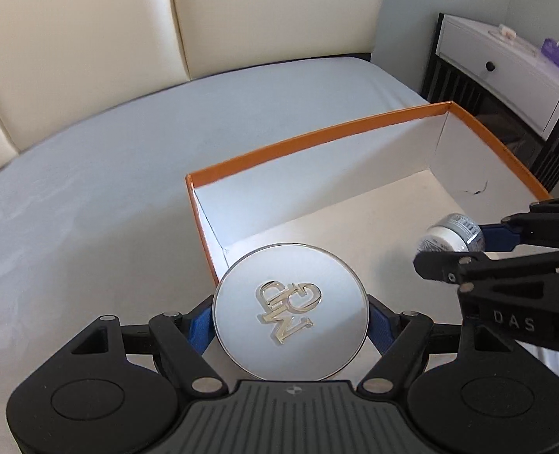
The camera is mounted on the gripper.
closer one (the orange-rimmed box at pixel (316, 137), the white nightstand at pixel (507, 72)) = the orange-rimmed box
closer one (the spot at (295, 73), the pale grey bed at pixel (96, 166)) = the pale grey bed at pixel (96, 166)
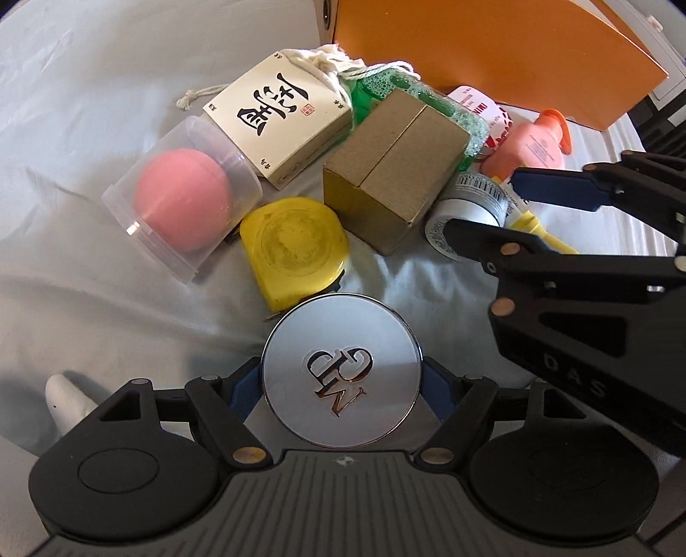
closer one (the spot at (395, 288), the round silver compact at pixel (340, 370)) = the round silver compact at pixel (340, 370)
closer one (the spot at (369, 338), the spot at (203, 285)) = the spot at (369, 338)
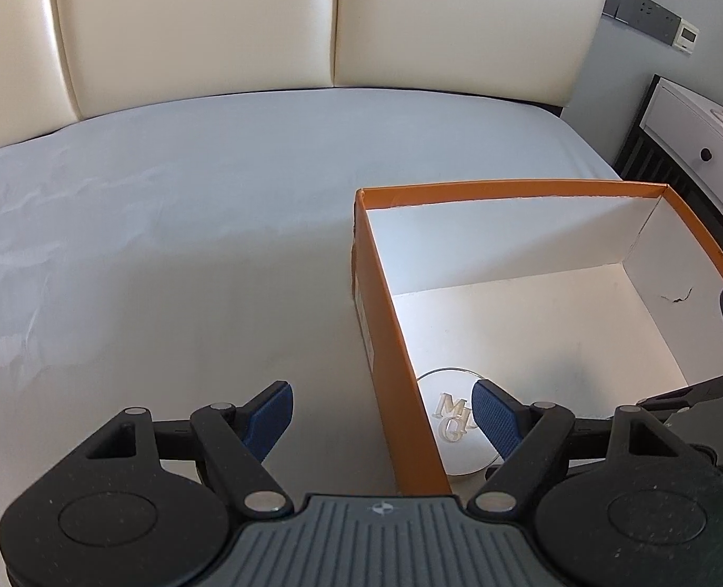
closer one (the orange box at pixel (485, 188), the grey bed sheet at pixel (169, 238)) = the orange box
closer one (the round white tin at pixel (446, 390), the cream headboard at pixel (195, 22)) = the round white tin
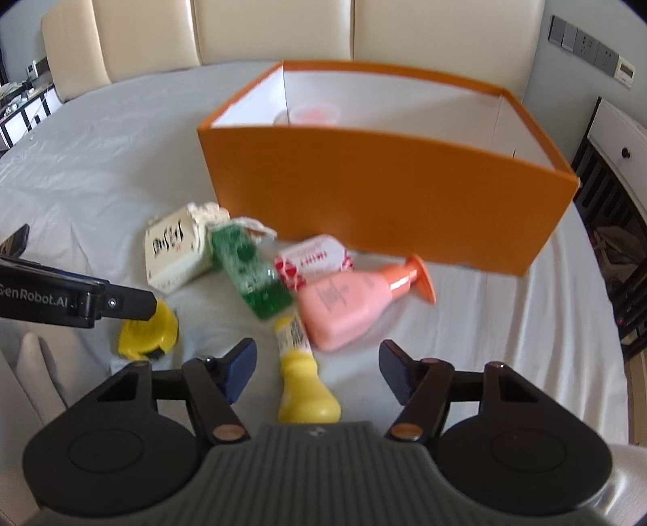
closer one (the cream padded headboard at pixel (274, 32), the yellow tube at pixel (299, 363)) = the yellow tube
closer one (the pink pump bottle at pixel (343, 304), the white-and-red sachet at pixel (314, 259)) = the pink pump bottle
